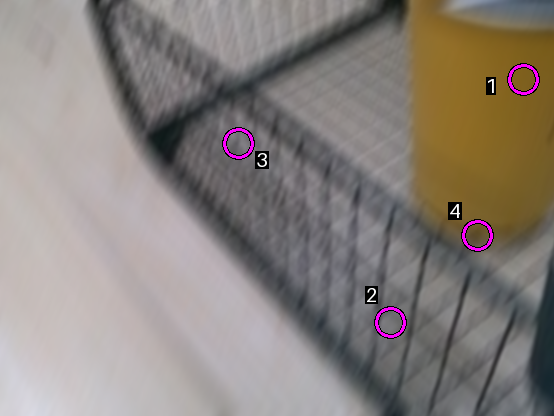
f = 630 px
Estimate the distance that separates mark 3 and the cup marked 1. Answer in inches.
6.6 in
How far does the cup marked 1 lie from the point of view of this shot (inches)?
8.2 in
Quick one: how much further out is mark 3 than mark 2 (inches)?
3.2 in
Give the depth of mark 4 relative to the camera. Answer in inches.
11.1 in
